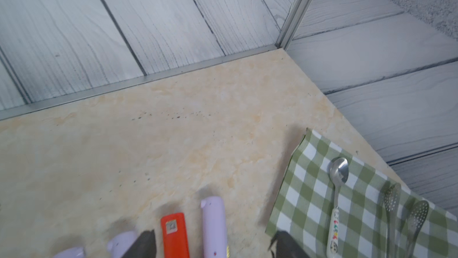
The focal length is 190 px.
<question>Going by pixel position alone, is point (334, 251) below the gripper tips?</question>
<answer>Yes.</answer>
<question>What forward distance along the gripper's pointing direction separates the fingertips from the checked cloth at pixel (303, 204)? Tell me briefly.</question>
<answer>Estimated 18.3 cm.</answer>
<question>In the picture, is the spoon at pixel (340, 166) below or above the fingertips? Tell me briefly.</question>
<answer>In the picture, the spoon at pixel (340, 166) is above the fingertips.</answer>
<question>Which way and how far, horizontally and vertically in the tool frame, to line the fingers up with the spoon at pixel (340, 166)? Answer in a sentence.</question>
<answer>It's 25.4 cm to the right and 14.7 cm down.</answer>
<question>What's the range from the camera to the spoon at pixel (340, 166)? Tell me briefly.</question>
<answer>Depth: 37.5 cm.</answer>
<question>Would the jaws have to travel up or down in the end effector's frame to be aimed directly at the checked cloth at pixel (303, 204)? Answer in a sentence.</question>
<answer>The gripper should go down.</answer>
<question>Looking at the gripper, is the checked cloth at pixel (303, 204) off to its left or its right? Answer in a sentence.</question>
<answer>I'd say right.</answer>
